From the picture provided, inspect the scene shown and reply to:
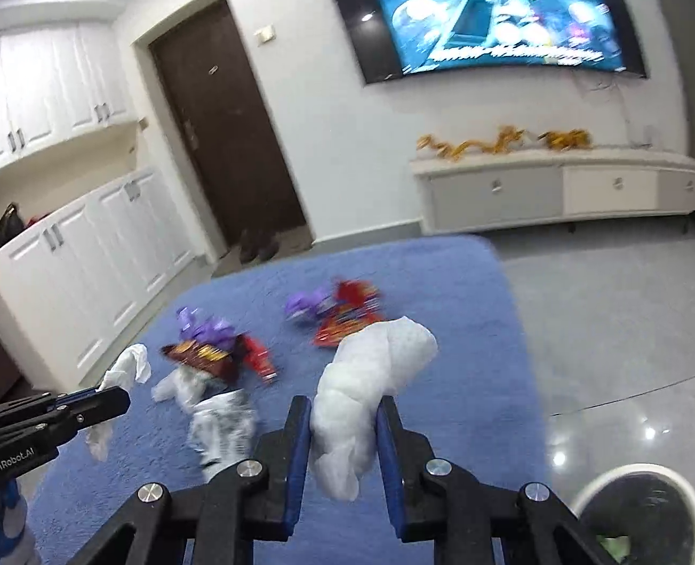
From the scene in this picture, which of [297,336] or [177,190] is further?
[177,190]

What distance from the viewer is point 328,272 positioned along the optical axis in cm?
50.0

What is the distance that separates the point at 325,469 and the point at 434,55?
5.059ft

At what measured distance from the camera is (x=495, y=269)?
387 mm

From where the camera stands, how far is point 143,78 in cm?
173.0

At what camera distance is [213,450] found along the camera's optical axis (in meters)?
0.226

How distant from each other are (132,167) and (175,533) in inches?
107.16

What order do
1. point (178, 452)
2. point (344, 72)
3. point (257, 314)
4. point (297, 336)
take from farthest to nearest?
point (344, 72)
point (257, 314)
point (297, 336)
point (178, 452)

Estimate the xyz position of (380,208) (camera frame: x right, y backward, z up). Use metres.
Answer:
(0.169, -1.660, 0.381)

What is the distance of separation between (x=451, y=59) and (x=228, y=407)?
1.514 meters

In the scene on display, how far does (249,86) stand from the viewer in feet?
6.300

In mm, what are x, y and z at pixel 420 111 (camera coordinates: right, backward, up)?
(335, -1352, 803)

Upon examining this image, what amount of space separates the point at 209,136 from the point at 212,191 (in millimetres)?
444

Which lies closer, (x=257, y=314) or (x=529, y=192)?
(x=257, y=314)

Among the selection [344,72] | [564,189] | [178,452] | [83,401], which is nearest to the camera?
[83,401]

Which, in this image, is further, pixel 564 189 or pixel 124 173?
pixel 124 173

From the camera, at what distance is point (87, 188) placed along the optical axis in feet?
5.341

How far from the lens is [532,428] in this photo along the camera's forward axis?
0.648ft

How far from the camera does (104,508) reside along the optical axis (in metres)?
0.209

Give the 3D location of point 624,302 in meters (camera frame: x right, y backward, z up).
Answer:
(0.984, -0.855, -0.030)

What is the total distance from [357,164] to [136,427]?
58.41 inches

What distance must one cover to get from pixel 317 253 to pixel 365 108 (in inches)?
33.81

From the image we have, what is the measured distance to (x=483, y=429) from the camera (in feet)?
0.694
